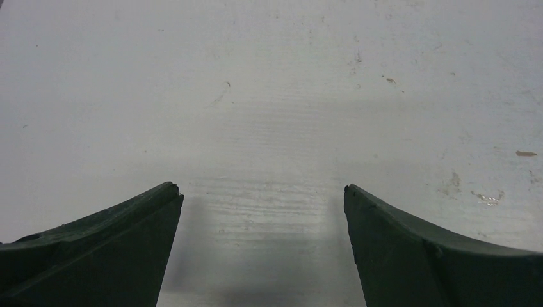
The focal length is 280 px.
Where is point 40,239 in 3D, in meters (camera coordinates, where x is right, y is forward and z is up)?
(-0.060, 0.072, -0.022)

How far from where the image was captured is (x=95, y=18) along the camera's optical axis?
22.3 centimetres

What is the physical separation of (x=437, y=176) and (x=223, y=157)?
5.48 inches

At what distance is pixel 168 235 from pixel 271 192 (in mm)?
68

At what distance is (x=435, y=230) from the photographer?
0.277 ft

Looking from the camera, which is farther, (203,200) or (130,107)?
(130,107)

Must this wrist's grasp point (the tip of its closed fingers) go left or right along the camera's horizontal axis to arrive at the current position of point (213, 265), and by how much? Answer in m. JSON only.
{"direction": "left", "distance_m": 0.029}

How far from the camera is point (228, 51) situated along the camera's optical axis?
20.9cm

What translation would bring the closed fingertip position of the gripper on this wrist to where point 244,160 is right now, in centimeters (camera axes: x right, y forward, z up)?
(-1.1, 3.4, 1.4)

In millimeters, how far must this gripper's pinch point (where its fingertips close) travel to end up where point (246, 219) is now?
33

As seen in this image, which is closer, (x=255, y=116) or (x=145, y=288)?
(x=145, y=288)

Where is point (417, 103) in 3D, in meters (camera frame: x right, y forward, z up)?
(0.103, 0.192, 0.037)

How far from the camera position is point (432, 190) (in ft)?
0.569

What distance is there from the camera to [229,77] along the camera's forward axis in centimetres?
20.2

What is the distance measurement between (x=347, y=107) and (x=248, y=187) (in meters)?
0.088

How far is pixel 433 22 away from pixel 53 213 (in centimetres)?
30.3

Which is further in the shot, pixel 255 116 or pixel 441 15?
pixel 441 15

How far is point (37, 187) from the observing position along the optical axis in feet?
0.597

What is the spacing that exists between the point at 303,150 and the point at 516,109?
15.0cm

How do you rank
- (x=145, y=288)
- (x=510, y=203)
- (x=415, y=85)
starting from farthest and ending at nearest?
(x=415, y=85) > (x=510, y=203) > (x=145, y=288)

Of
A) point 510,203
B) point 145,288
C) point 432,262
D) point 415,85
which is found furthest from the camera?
point 415,85

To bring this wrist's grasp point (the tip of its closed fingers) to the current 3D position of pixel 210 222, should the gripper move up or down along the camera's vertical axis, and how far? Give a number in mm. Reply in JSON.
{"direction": "down", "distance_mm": 24}

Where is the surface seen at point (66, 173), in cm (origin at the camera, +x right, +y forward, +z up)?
(-13.6, 18.4, -1.1)

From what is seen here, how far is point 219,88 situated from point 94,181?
0.105 m

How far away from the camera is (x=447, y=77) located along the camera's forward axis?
197 mm

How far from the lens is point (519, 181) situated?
173 millimetres

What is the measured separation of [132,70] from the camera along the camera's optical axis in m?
0.207
